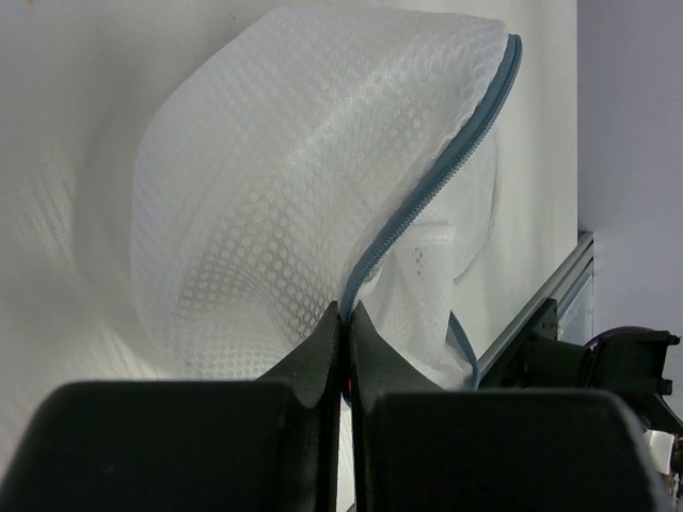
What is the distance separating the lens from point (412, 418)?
33 mm

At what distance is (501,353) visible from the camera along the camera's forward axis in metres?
0.43

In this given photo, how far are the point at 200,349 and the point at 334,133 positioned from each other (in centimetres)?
9.1

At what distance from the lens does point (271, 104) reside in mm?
138

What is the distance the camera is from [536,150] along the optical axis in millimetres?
453

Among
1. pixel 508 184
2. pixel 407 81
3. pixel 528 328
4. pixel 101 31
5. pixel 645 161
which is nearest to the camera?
pixel 407 81

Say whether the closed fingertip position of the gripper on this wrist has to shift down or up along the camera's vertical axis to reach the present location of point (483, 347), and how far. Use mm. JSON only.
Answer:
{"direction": "down", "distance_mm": 69}

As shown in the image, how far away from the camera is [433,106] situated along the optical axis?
122 millimetres

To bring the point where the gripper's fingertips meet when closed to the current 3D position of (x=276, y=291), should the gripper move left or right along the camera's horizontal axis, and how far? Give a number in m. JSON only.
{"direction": "left", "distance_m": 0.022}

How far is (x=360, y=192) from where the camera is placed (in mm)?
127

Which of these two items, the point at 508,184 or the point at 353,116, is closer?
the point at 353,116

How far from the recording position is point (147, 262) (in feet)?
0.49

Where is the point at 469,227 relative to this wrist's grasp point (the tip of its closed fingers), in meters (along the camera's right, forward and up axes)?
(0.105, 0.205, 0.044)

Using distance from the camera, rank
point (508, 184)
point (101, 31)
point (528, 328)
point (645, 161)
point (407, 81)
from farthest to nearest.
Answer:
point (645, 161) > point (528, 328) > point (508, 184) > point (101, 31) > point (407, 81)

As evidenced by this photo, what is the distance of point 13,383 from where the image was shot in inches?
5.34

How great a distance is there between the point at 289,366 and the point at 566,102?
0.55 meters

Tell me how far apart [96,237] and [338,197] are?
91mm

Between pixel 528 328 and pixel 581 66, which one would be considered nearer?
pixel 528 328

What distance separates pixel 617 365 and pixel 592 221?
337mm

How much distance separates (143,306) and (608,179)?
66.4cm

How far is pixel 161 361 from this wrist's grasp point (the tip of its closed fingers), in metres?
0.08

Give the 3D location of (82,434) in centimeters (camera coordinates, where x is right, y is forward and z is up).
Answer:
(-2.1, 3.2, -1.4)

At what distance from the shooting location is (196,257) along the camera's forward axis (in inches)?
5.57

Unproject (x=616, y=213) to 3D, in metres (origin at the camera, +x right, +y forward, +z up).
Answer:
(0.406, 0.625, 0.066)

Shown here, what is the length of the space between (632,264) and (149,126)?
711 mm

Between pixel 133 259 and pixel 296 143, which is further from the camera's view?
pixel 133 259

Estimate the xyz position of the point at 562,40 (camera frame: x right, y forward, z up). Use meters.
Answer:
(0.249, 0.479, 0.252)
